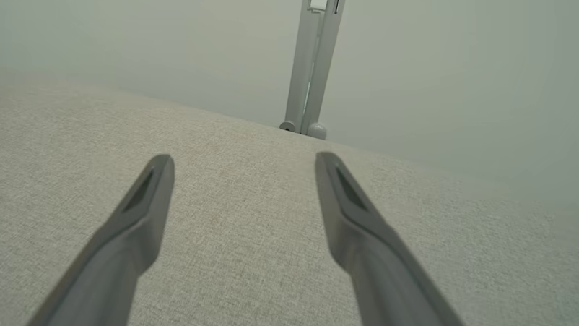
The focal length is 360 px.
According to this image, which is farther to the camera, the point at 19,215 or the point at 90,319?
the point at 19,215

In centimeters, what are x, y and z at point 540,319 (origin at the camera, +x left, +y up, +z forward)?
(-16.9, -10.5, 27.2)

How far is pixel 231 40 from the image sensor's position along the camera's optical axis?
2.196 feet

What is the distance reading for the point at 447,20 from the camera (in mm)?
592

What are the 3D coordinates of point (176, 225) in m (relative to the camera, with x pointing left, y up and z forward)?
(0.088, -0.049, 0.273)

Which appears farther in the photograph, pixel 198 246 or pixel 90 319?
pixel 198 246

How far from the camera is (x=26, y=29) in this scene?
735 mm

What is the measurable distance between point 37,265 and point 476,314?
29.6 cm

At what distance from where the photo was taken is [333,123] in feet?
2.36

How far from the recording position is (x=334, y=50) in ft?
2.12

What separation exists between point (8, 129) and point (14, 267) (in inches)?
7.96

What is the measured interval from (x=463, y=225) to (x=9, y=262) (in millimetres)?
362

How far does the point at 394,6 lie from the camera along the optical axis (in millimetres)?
595

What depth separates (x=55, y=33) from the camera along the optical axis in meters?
0.73

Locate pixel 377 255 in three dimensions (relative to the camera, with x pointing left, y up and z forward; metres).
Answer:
(-0.018, -0.019, 0.080)

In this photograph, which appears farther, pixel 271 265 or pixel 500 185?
pixel 500 185

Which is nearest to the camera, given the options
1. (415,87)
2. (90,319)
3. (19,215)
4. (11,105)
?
(90,319)

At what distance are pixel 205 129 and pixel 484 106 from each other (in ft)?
1.62

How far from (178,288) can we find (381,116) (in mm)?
546

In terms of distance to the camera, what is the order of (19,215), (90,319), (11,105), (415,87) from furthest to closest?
(415,87) → (11,105) → (19,215) → (90,319)

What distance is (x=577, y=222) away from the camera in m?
0.38

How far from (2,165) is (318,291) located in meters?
0.30

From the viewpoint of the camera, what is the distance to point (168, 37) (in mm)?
688
